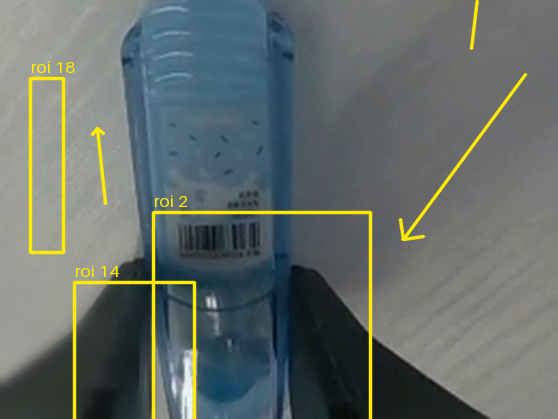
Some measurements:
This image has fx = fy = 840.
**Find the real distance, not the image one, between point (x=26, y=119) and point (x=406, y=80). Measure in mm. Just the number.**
64

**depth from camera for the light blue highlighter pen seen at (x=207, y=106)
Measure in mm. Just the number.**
122

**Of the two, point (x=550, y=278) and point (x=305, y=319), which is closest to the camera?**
point (x=305, y=319)

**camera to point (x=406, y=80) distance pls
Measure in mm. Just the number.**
135

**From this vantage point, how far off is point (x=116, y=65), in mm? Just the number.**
136

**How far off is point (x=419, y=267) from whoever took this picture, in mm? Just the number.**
149

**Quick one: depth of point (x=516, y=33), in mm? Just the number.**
131

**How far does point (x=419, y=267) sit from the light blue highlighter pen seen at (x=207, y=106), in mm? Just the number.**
50

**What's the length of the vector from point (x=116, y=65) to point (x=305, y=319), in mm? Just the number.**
53

